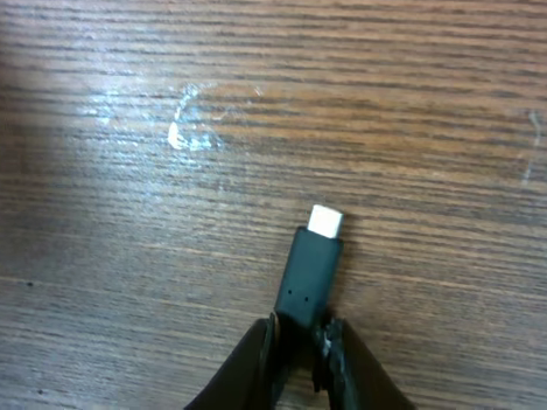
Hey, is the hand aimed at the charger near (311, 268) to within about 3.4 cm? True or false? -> true
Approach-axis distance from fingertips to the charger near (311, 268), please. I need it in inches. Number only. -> 0.2
